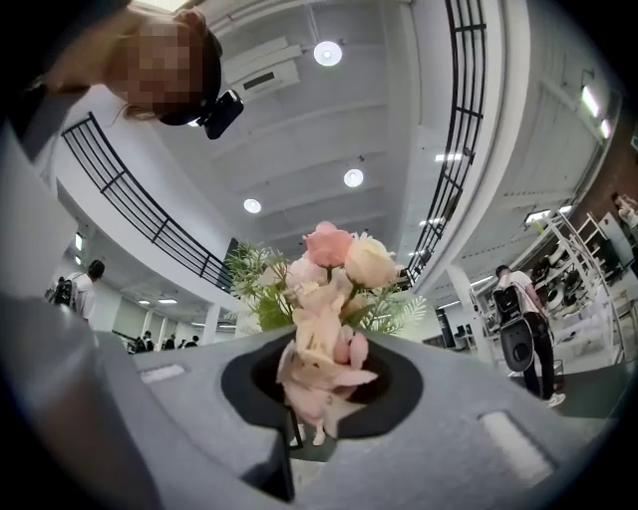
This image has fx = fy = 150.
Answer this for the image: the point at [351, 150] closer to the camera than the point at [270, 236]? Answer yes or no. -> yes
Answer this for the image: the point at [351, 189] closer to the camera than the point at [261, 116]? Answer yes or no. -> no
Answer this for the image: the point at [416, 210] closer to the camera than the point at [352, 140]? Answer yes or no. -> no
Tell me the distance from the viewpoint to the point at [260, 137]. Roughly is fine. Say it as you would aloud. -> thirteen feet
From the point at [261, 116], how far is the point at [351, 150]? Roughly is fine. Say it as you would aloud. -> ten feet
